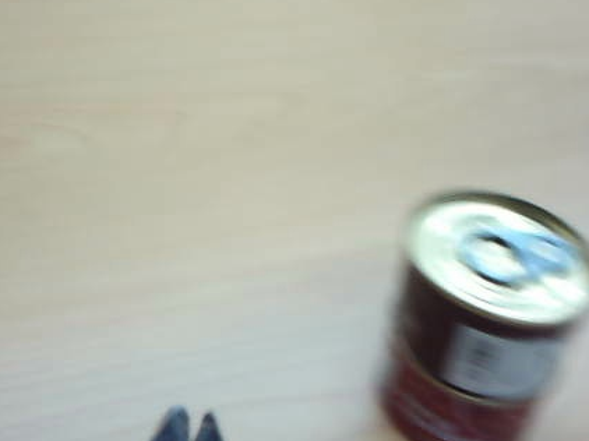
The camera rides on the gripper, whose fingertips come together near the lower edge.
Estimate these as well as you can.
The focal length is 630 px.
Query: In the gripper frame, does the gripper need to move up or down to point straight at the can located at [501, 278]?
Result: down
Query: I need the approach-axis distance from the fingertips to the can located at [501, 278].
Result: approx. 8.3 cm
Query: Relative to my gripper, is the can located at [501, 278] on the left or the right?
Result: right
